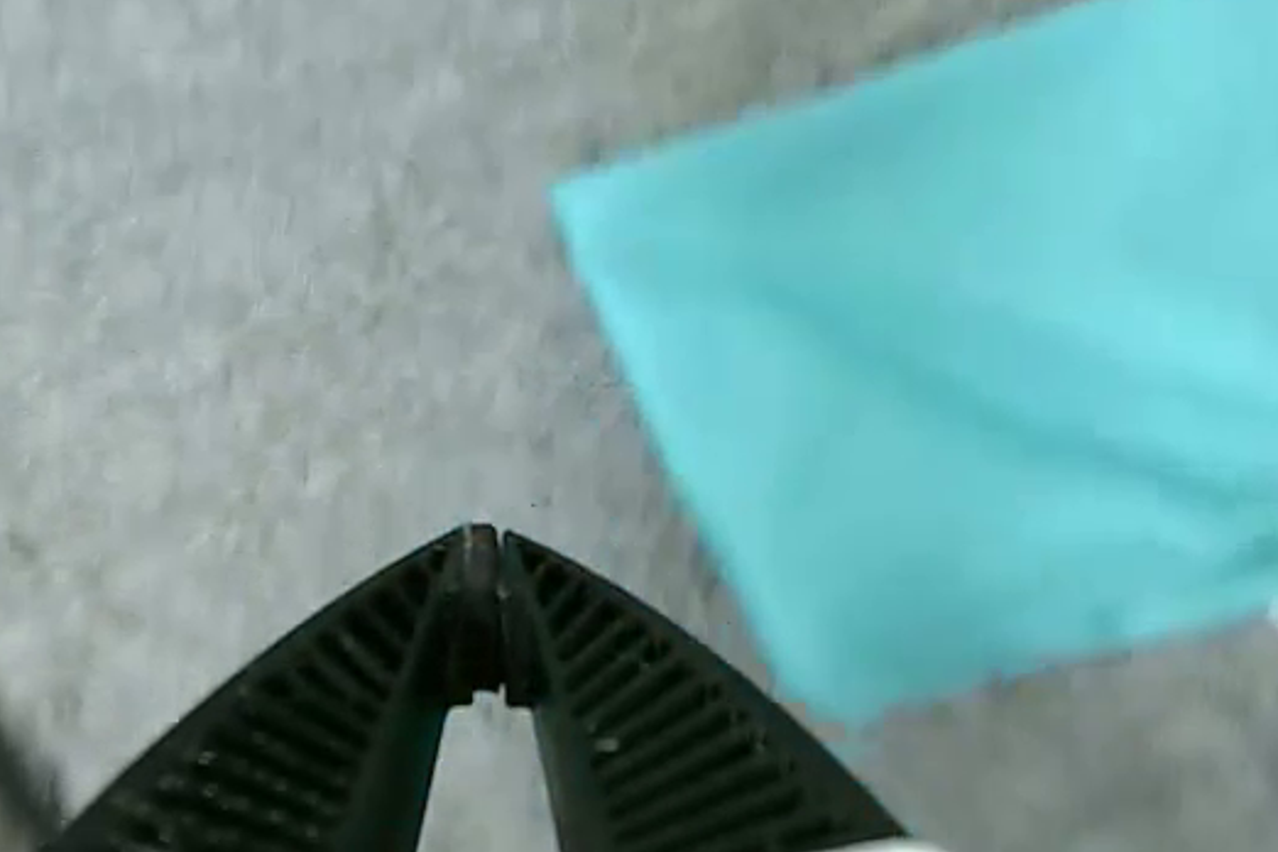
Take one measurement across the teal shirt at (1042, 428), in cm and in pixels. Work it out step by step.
Physical size ~ 13.9 cm
Edge pixels: (916, 61), (1118, 649)
Size in the image = sqrt((1118 - 916)**2 + (649 - 61)**2) = 622 px
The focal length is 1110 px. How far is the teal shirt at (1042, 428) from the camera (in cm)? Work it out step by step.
Depth = focal length * physical size / size in the image = 1110 * 13.9 / 622 = 24.8 cm
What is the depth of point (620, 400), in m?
0.266
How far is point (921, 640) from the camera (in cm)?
24.6
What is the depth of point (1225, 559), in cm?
24.6
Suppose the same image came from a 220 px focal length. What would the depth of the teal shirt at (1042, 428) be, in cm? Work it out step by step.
Depth = focal length * physical size / size in the image = 220 * 13.9 / 622 = 4.9 cm
